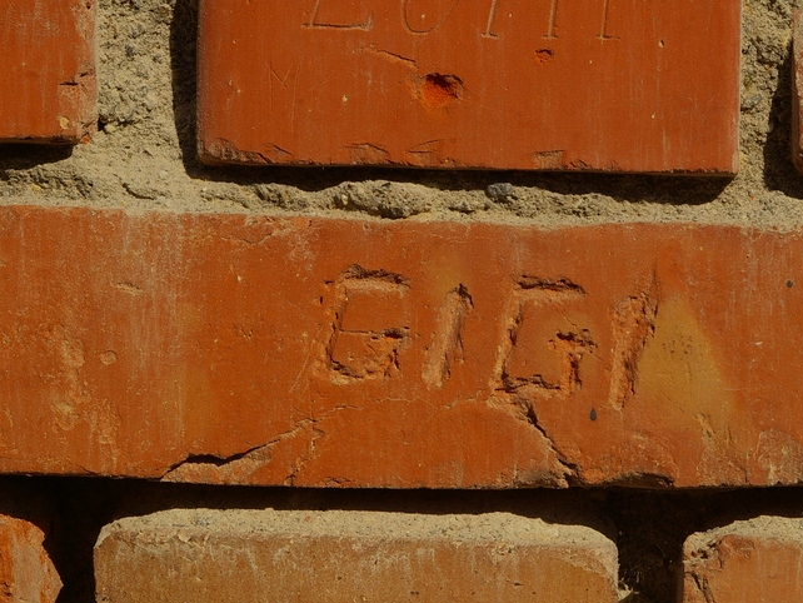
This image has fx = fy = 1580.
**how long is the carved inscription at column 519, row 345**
72 millimeters

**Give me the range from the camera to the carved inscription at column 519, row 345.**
362 millimeters

